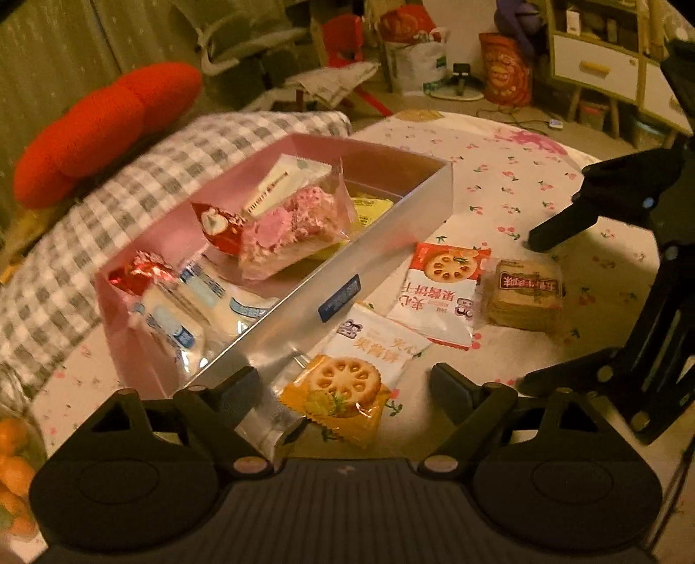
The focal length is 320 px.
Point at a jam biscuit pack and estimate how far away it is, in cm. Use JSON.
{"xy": [524, 294], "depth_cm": 15.4}
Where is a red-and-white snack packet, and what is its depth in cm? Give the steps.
Location: (438, 302)
Opposite edges: (404, 283), (479, 300)
Size in the image = √((479 − 404)² + (300 − 283)²) = 77 px
Real size ≈ 4.6 cm
Distance from the camera = focal length × real size ÷ size in the image = 320 × 4.6 ÷ 77 = 19.1 cm
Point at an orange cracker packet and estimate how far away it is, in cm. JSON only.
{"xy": [343, 388], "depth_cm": 14.7}
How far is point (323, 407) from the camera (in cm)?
14.5
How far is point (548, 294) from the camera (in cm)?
14.9
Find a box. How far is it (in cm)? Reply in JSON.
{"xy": [312, 292], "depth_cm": 16.6}
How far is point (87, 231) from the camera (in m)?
0.259
